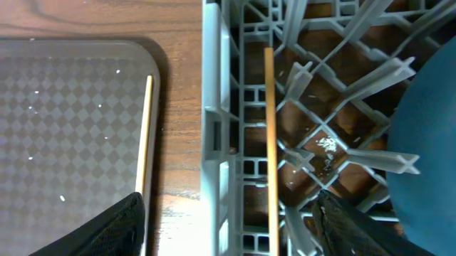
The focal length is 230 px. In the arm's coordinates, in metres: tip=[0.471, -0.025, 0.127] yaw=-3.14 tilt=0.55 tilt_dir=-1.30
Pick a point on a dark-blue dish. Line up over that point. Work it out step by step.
Dark-blue dish: at (427, 142)
Where the gripper would land: (247, 178)
Offset right in the image ~ 0.105 m
Offset up in the image ~ 0.030 m
Image right, in the arm's axes = (cos(yaw), sin(yaw)) = (cos(-3.14), sin(-3.14)) = (-1.000, -0.002)
Image up, in the arm's axes = (-sin(yaw), cos(yaw)) = (0.002, -1.000)
Move = offset right * image right + offset up * image up = 0.105 * (-1.000, -0.002) + 0.030 * (0.002, -1.000) = (-0.105, -0.030) m
Target = tip + move = (0.471, -0.025) + (-0.105, -0.030) = (0.366, -0.055) m
Distance to move = sqrt((-0.105)**2 + (-0.030)**2) = 0.109 m
Lined up before moving (within 0.02 m)? 0.109 >= 0.02, so no
